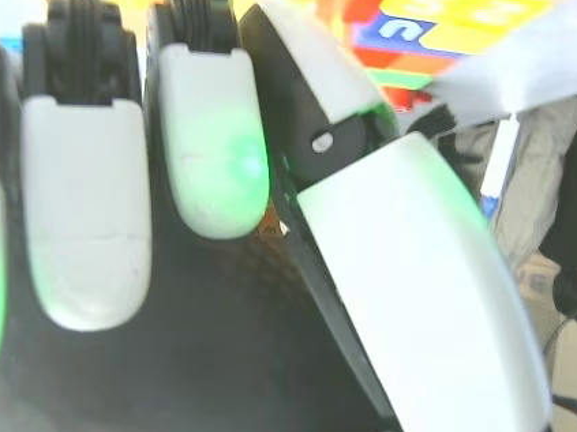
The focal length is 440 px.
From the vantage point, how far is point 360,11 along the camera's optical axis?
0.19 m

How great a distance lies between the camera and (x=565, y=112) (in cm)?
129.1

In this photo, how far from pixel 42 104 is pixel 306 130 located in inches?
1.54

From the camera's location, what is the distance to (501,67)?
36.1cm

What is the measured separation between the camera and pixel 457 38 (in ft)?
0.70

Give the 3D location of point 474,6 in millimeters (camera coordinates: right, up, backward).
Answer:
(75, 85, -179)

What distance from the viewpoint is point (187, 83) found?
0.221 ft

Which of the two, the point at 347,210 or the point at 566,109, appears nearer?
the point at 347,210

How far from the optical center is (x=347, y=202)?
0.07 metres

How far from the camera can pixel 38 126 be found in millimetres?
58

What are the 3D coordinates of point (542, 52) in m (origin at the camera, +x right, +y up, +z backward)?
(0.184, 0.119, -0.320)

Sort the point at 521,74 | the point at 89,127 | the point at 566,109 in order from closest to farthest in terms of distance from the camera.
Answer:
the point at 89,127 → the point at 521,74 → the point at 566,109

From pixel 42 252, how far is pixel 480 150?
1.48 meters

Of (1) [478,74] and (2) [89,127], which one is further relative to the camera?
(1) [478,74]

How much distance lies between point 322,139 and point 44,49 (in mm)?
43

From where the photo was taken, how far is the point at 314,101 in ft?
0.23

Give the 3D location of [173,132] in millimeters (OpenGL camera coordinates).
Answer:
(-17, 13, -65)

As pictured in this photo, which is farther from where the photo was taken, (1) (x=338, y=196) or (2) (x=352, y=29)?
(2) (x=352, y=29)

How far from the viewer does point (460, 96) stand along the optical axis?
464 mm

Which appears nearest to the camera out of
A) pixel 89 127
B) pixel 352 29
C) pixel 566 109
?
pixel 89 127

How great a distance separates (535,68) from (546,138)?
1.11 m

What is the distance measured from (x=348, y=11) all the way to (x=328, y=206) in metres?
0.15
